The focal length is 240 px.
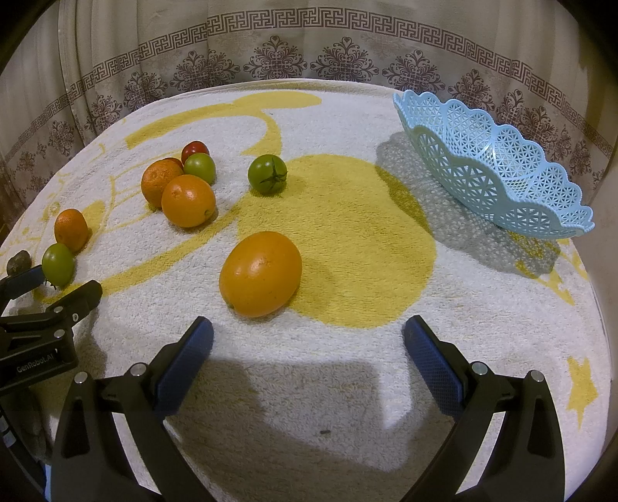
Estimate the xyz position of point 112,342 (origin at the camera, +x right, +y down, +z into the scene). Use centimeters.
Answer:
(-11.6, 5.3, 9.8)

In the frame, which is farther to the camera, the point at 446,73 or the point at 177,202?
the point at 446,73

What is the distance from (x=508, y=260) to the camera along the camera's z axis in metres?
0.12

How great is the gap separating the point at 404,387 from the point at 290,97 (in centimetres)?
40.4

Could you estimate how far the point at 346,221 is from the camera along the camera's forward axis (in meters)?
0.15

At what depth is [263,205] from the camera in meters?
0.17

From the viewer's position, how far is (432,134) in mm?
109

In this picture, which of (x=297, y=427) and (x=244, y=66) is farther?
(x=244, y=66)

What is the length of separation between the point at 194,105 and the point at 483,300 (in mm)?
467

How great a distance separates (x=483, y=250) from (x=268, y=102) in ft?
1.12

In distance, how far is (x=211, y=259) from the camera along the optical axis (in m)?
0.14

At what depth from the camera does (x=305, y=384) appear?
94mm

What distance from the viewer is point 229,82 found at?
42.6 cm

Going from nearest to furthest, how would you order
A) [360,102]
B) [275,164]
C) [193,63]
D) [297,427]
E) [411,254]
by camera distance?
1. [297,427]
2. [411,254]
3. [275,164]
4. [360,102]
5. [193,63]

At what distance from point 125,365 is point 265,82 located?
0.48 meters

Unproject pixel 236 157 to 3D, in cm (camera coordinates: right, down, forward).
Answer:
(-6.9, -9.3, 21.1)

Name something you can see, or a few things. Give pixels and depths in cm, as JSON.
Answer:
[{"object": "patterned curtain", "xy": [309, 50], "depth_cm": 36.7}, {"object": "small green tomato", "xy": [200, 168], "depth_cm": 17.1}, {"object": "smooth yellow-orange fruit", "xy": [260, 273], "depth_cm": 9.8}, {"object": "pale blue lattice basket", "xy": [502, 185], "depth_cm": 8.6}, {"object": "lone green tomato", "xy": [267, 173], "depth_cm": 15.9}]

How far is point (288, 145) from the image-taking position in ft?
0.73
